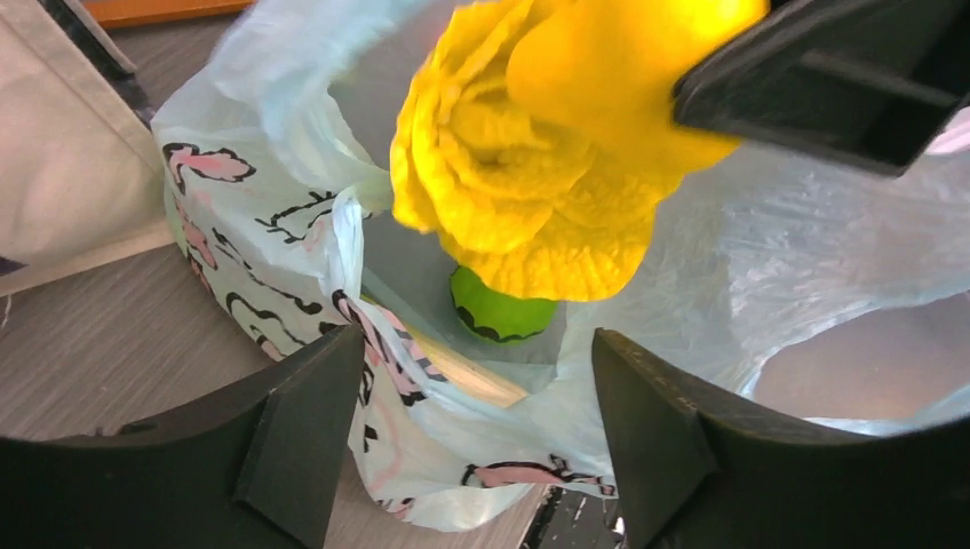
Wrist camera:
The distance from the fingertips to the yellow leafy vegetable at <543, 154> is 77 millimeters.
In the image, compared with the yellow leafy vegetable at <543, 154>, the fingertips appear lower.
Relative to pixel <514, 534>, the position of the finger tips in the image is higher.
